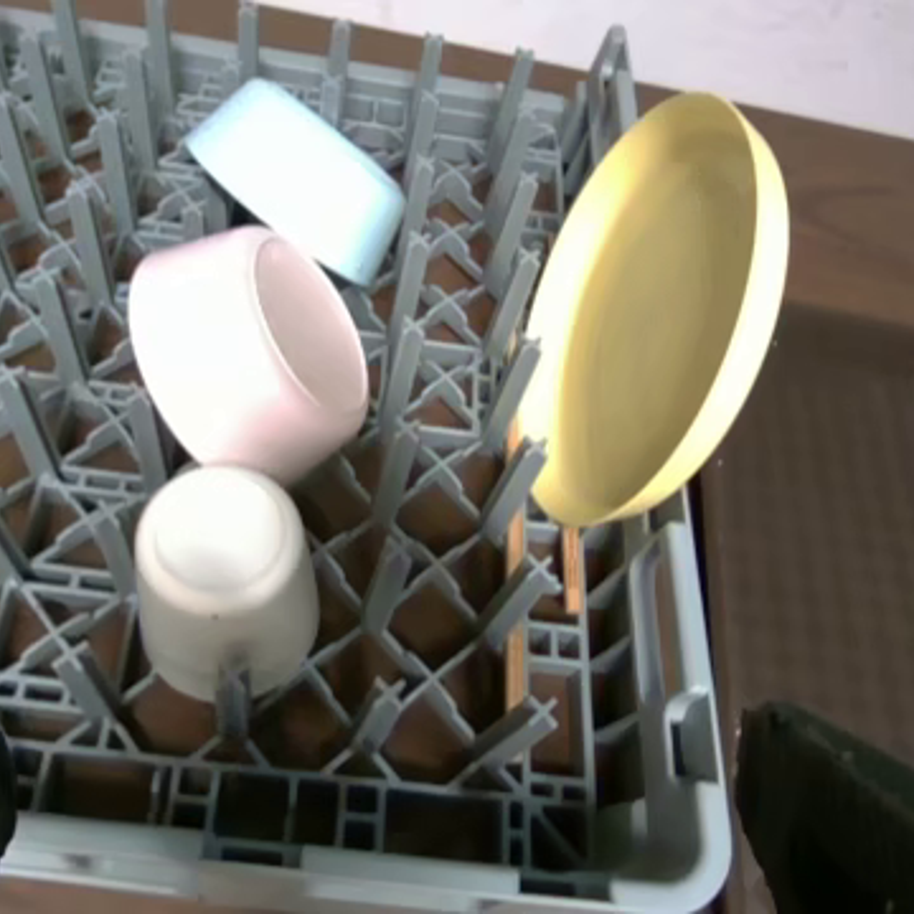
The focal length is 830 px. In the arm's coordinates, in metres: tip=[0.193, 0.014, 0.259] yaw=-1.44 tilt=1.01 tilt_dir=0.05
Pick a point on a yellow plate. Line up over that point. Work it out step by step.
Yellow plate: pixel (661, 280)
Where the gripper would land: (280, 874)
Offset right in the image ≈ 0.152 m
Offset up in the image ≈ 0.238 m
Image right, in the arm's axes = (cos(yaw), sin(yaw)) = (cos(-1.44), sin(-1.44)) = (0.130, -0.991)
Image up, in the arm's axes = (-sin(yaw), cos(yaw)) = (0.991, 0.130)
Move = offset right × image right + offset up × image up = 0.152 × (0.130, -0.991) + 0.238 × (0.991, 0.130) = (0.256, -0.120) m
Goal = tip + move = (0.193, 0.014) + (0.256, -0.120) = (0.449, -0.106) m
Length of the move = √(0.256² + (-0.120)²) = 0.283 m
Lined up already (within 0.02 m)? 0.283 ≥ 0.02, so no
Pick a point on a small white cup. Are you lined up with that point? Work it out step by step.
Small white cup: pixel (222, 557)
Where the gripper would land: (280, 874)
Offset right in the image ≈ -0.027 m
Offset up in the image ≈ 0.094 m
Image right, in the arm's axes = (cos(yaw), sin(yaw)) = (cos(-1.44), sin(-1.44)) = (0.130, -0.991)
Image up, in the arm's axes = (-sin(yaw), cos(yaw)) = (0.991, 0.130)
Move = offset right × image right + offset up × image up = -0.027 × (0.130, -0.991) + 0.094 × (0.991, 0.130) = (0.090, 0.039) m
Goal = tip + move = (0.193, 0.014) + (0.090, 0.039) = (0.283, 0.053) m
Length of the move = √(0.090² + 0.039²) = 0.098 m
Lined up (within 0.02 m)? 0.098 ≥ 0.02, so no
